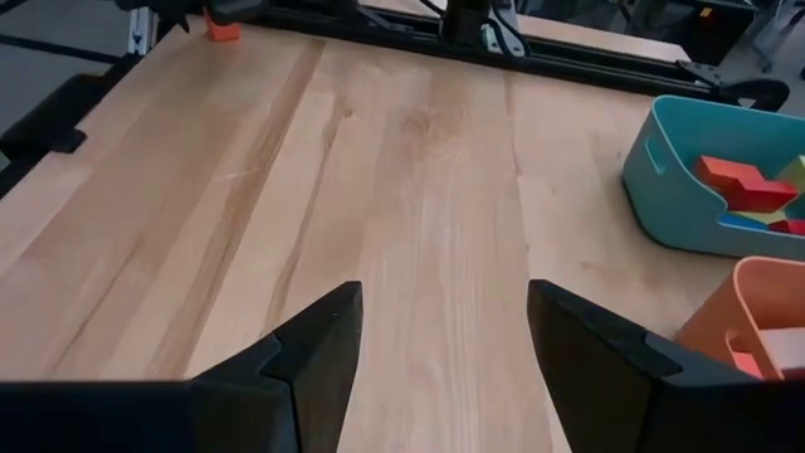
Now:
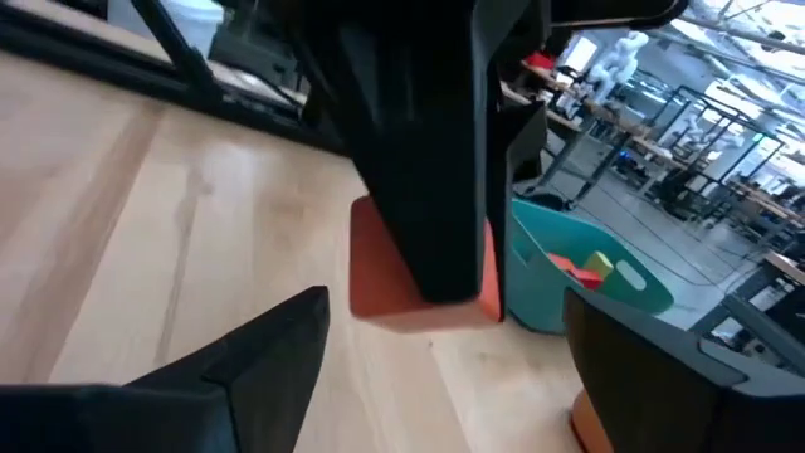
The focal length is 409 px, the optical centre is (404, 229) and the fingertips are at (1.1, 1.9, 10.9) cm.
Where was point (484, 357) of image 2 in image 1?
[587, 266]
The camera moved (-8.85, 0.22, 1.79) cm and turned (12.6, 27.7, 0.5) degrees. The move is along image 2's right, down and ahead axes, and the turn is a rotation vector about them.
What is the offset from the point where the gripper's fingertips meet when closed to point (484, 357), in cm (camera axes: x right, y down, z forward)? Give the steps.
Same point in image 1: (587, 266)
Lens distortion: small
With the camera's turn undone = (587, 266) rotated by (-12.6, -27.7, -0.5) degrees = (381, 353)
Disparity in x = 381 - 484 = -103 px
Pixels from centre = 381 - 404 = -23 px
Depth = (focal length * move right - pixels from centre * move ahead) / disparity = (409 * (-8.85) - (-23) * 1.79) / (-103) = (-3619.65 - (-41.17)) / (-103) = -3578.48 / (-103) = 34.7 cm
Right of the camera = (x - centre x) * depth / focal length = (484 - 404) * 34.7 / 409 = 6.8 cm
Down from the camera = (y - centre y) * depth / focal length = (357 - 229) * 34.7 / 409 = 10.9 cm
Offset = (right, down, depth) - fingertips = (6.8, 10.9, 34.7) - (1.1, 1.9, 10.9) = (5.7, 9.0, 23.8) cm
Between the fingers? no
